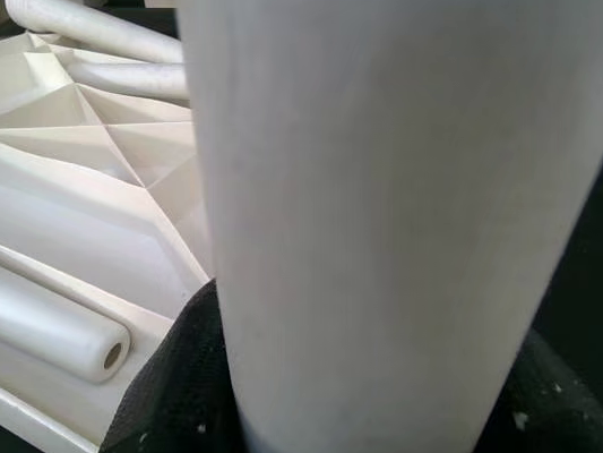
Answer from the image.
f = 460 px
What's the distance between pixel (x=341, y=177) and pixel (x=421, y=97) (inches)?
0.5 in
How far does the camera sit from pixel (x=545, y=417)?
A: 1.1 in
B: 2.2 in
B
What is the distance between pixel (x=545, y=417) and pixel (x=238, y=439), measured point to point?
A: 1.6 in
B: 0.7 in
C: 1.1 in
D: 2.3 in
A
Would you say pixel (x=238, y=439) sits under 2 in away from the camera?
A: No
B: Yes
A
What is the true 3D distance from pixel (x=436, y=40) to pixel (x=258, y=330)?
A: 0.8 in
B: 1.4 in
B
